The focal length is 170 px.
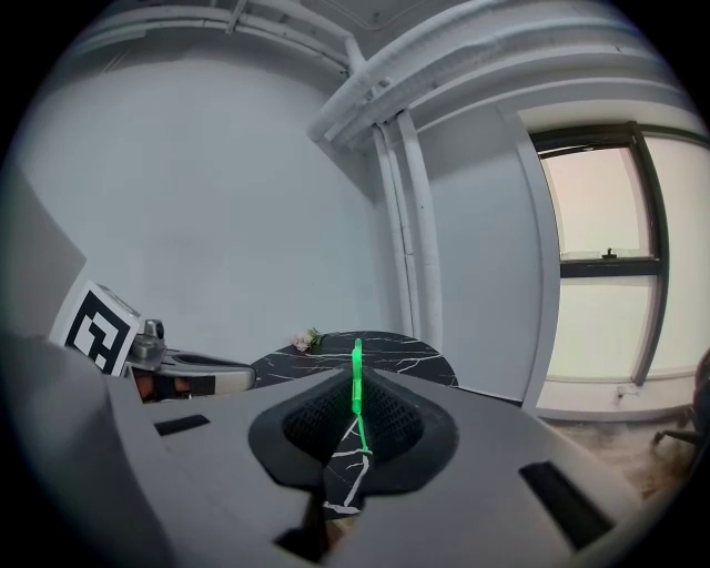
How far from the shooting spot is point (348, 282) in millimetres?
1172

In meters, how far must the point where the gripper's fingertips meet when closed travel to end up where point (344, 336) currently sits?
0.839

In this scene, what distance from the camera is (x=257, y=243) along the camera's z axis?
0.769 meters

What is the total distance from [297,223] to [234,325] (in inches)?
25.36

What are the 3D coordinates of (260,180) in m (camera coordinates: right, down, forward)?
(-0.526, -0.564, 0.755)

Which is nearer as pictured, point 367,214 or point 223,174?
point 223,174

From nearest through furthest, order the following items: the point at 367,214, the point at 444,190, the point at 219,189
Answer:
the point at 219,189
the point at 444,190
the point at 367,214

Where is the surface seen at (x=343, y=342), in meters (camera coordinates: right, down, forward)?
(-0.070, 0.304, 0.841)

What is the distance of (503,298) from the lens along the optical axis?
80.4 centimetres

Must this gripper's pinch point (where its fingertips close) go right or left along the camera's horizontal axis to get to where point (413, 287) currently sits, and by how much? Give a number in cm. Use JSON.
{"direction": "right", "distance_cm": 35.8}

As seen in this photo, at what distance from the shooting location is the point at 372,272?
4.397 ft

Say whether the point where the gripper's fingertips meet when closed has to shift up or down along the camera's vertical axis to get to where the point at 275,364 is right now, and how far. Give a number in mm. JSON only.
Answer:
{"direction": "down", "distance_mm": 312}

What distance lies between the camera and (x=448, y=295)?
104.2 cm

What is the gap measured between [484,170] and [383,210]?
784 mm

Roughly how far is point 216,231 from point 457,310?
1.436 metres

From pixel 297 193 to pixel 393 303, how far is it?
1.084 metres

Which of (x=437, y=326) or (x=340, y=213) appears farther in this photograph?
(x=340, y=213)

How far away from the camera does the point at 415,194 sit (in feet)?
2.859

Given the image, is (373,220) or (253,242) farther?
(373,220)

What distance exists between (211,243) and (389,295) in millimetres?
1255

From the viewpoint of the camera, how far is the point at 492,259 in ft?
2.682

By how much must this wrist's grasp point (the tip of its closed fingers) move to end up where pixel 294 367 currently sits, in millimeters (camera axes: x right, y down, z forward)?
(-255, 301, 535)

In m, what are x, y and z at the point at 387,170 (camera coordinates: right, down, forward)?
(0.200, -0.736, 0.959)

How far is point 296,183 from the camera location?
2.964 ft

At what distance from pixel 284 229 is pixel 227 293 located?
1.466ft

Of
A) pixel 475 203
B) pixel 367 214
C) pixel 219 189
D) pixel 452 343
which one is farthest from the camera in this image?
pixel 367 214

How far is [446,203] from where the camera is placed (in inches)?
36.88
